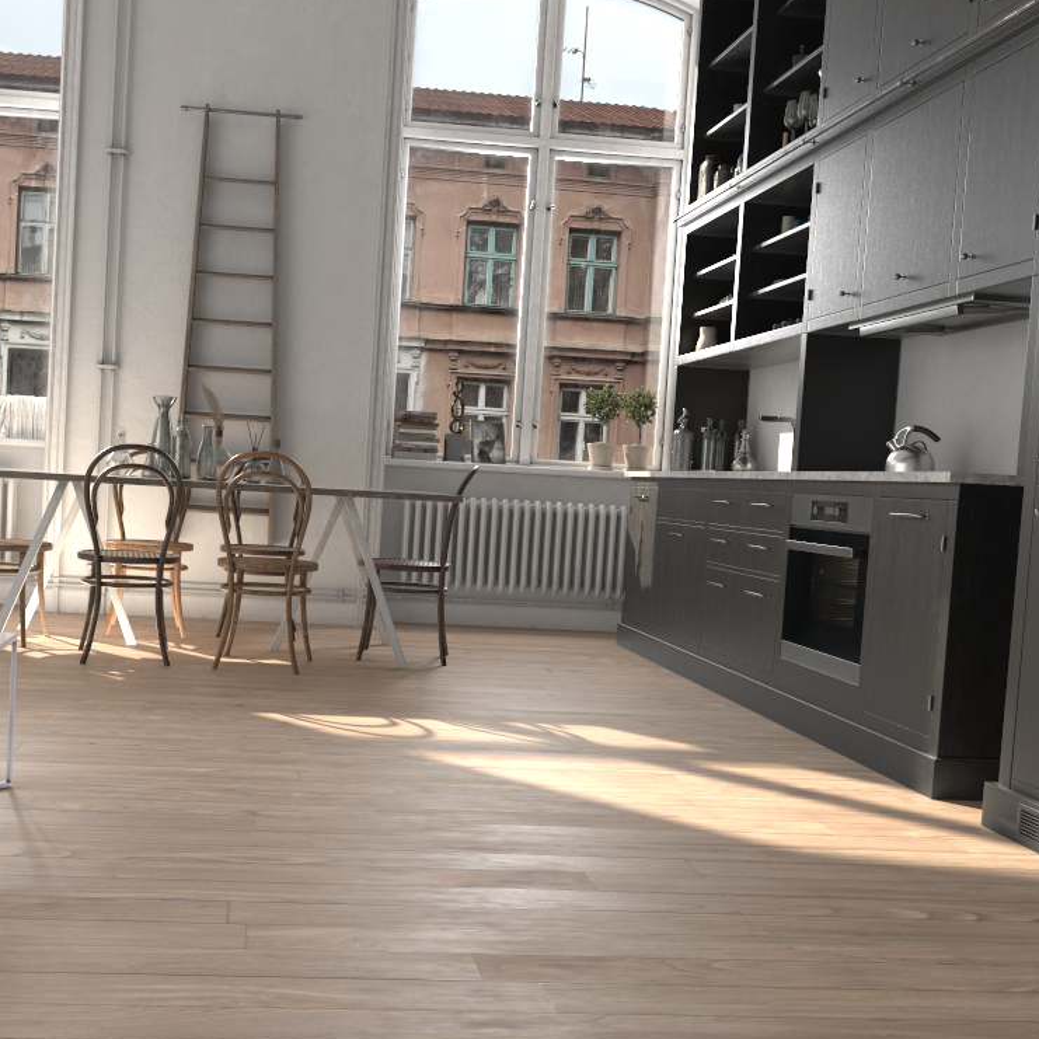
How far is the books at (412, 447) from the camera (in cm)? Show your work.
Edges: (392, 447), (438, 448)
Real span: about 26.9 cm
Span in the image = sqrt((438 - 392)^2 + (448 - 447)^2) = 46 px
Focal length: about 1240 px
Depth = focal length * real span / span in the image = 1240 * 26.9 / 46 = 725.1 cm
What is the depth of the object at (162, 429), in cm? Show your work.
Edges: (164, 394), (161, 452)
Real span: about 27.5 cm
Span in the image = sqrt((164 - 161)^2 + (452 - 394)^2) = 58 px
Depth = focal length * real span / span in the image = 1240 * 27.5 / 58 = 587.9 cm
